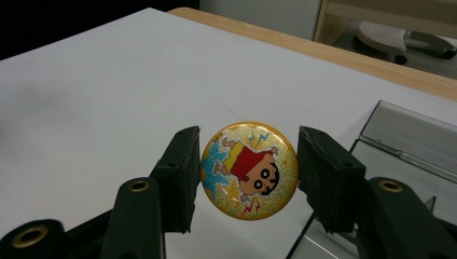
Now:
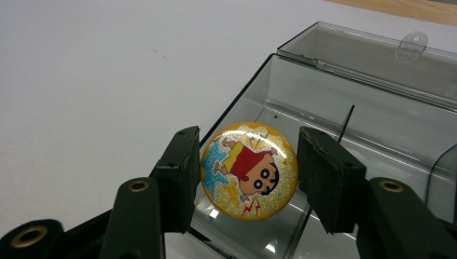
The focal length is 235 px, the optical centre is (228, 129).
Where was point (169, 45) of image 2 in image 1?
[243, 107]
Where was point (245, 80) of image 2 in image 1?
hidden
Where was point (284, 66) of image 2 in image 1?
[368, 152]
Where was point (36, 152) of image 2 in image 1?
hidden
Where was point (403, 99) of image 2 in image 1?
out of view
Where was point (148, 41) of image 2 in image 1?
[223, 100]
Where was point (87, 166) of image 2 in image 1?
hidden
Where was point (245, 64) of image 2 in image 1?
hidden
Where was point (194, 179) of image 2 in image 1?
on the gripper
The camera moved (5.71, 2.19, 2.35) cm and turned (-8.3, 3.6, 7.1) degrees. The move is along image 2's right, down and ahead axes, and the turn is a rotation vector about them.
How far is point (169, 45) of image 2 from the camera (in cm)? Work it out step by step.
In image 1: (243, 107)
Lens distortion: small
Without the rotation = (243, 107) rotated by (8.3, -3.6, -7.1) degrees = (223, 71)
Disparity in x = 223 − 169 = 54 px
Pixels from centre = 223 − 228 = -5 px
Depth = (focal length × move right − pixels from centre × move ahead) / disparity = (235 × 5.71 − (-5) × 2.35) / 54 = (1341.85 − (-11.75)) / 54 = 1353.6 / 54 = 25.1 cm
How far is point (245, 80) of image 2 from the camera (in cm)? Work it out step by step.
In image 1: hidden, so can't triangulate
Estimated depth ≈ 21.0 cm
